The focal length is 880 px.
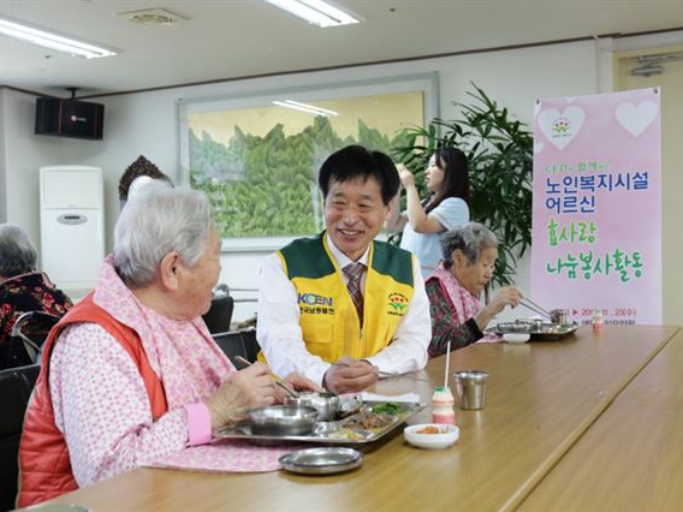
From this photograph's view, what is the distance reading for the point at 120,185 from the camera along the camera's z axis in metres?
5.85

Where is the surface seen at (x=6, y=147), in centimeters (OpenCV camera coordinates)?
(-301, -98, 785)

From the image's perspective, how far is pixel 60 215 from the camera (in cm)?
798

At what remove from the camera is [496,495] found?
1.31 metres

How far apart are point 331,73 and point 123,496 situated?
6374 millimetres

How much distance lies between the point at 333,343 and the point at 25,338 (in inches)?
40.4

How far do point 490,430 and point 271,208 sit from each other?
5.98 m

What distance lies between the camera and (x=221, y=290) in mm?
6056

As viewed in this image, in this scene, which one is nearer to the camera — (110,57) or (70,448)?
(70,448)

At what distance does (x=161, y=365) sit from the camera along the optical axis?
1730 millimetres

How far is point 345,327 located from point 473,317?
1010 mm

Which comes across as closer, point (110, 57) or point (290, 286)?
point (290, 286)

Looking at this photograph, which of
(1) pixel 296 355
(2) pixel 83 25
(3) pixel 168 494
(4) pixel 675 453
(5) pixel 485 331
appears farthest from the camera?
(2) pixel 83 25

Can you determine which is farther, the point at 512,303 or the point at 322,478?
the point at 512,303

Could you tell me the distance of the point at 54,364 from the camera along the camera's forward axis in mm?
1617

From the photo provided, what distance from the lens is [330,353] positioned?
2646 mm

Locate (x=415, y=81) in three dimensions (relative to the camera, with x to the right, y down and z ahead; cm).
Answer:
(59, -140, 704)

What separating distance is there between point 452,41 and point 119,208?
12.2 feet

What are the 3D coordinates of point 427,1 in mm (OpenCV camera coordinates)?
(533, -1577, 5449)

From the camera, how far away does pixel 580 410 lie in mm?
1986

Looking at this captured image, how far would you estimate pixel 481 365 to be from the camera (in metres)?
2.72

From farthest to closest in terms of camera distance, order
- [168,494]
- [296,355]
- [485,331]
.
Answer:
[485,331] > [296,355] > [168,494]

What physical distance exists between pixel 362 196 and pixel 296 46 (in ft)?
13.6
